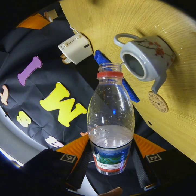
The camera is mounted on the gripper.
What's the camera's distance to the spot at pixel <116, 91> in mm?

Roughly 88 millimeters

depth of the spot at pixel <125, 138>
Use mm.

Roughly 84 millimeters

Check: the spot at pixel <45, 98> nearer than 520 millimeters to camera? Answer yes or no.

No

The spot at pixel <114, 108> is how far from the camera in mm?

Roughly 83 millimeters

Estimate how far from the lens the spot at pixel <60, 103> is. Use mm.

Roughly 655 millimeters

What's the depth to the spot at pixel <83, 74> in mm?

Roughly 602 millimeters

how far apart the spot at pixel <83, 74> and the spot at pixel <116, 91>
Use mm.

Roughly 562 millimeters

